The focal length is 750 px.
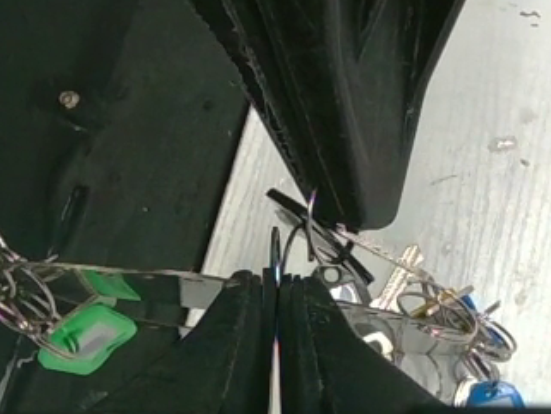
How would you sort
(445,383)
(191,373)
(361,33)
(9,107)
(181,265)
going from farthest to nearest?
(9,107) > (181,265) > (445,383) > (361,33) > (191,373)

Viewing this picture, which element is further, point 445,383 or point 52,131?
point 52,131

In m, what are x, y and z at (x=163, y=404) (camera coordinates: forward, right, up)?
(0.083, -0.012, -0.022)

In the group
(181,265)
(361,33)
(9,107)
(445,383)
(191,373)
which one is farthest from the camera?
(9,107)

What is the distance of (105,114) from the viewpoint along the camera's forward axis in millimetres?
327

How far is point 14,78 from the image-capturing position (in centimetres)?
33.4

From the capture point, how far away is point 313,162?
131mm

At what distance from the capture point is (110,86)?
0.330 m

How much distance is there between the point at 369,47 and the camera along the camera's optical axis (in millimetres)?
123

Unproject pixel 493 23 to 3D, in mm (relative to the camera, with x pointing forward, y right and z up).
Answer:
(327, 96, 81)

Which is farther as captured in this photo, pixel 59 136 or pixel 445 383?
pixel 59 136

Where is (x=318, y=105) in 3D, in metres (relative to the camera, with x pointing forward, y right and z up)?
(0.120, 0.007, 0.016)

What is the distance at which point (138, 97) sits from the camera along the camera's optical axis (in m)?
0.329

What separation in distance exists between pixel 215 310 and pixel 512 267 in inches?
8.19

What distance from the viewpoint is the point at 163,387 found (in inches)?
3.49

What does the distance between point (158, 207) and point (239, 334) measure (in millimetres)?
218

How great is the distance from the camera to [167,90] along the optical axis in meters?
0.329

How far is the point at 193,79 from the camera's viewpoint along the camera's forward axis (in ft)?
1.080

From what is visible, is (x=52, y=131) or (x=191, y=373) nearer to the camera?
(x=191, y=373)

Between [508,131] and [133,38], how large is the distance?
0.557 feet

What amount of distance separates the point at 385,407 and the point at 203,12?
0.070m

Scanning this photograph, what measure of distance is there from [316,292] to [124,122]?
0.215 m

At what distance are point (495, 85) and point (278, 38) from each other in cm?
22.8
